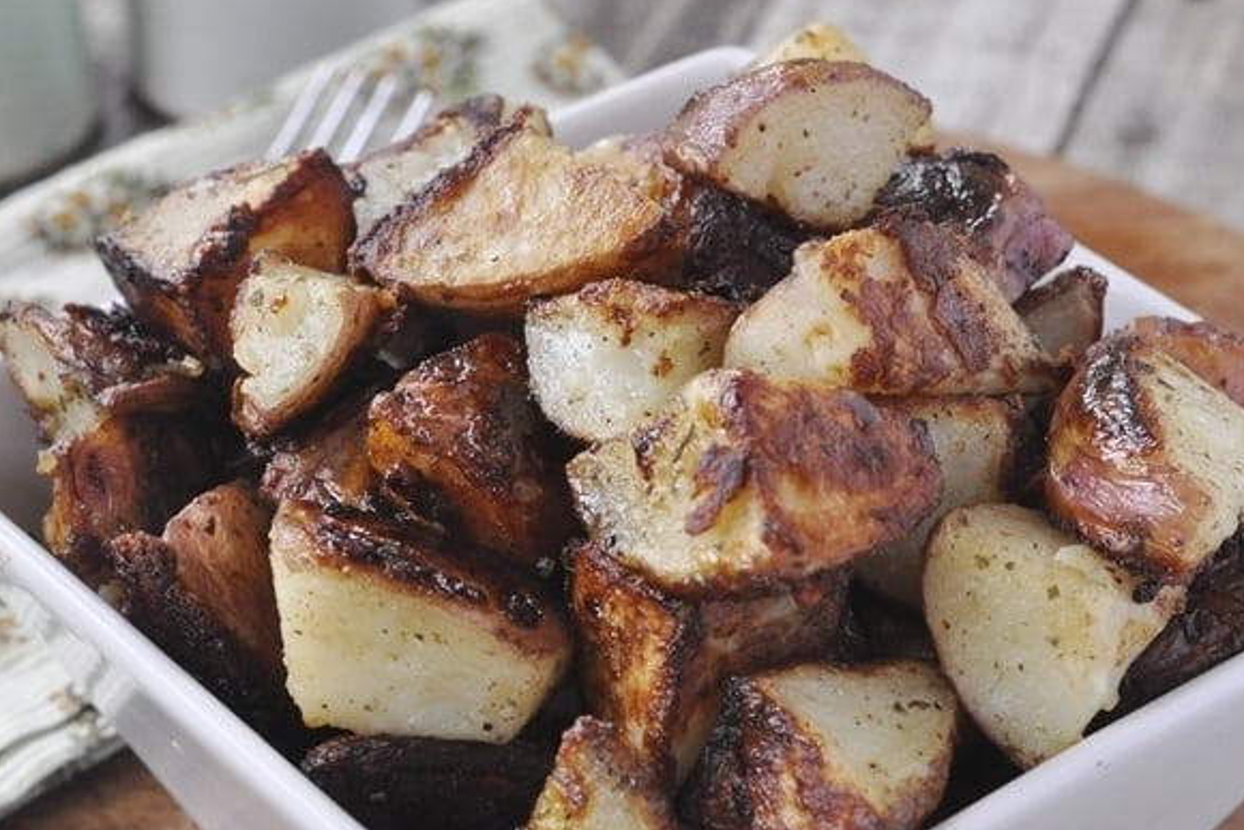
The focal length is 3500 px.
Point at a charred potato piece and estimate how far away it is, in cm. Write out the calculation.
Position in the image: (753, 481)
Endpoints: (578, 502), (934, 464)
Size in the image = √((934 − 578)² + (502 − 464)²) = 358 px
True size ≈ 4.2 cm
Distance from the camera = focal length × true size ÷ size in the image = 3500 × 4.2 ÷ 358 = 41.1 cm
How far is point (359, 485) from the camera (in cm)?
44.6
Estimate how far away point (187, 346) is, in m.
0.47
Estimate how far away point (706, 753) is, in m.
0.42
